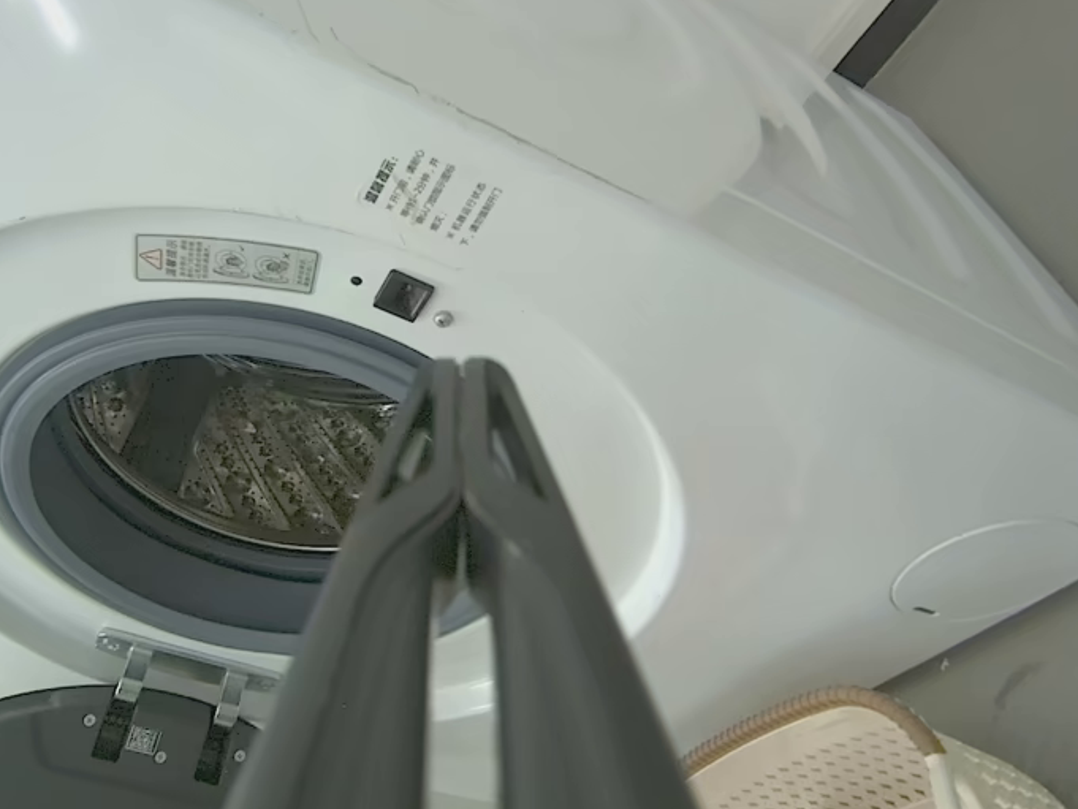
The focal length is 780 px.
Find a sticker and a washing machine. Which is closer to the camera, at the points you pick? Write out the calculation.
Sticker: pixel (171, 257), depth ≈ 35.2 cm
Washing machine: pixel (129, 111), depth ≈ 28.6 cm
Compare the depths: 28.6 < 35.2
Closer: washing machine
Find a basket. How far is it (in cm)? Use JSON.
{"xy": [839, 760], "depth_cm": 49.8}
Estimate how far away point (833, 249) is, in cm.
37.7
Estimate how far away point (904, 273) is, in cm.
40.8
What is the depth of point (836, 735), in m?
0.475
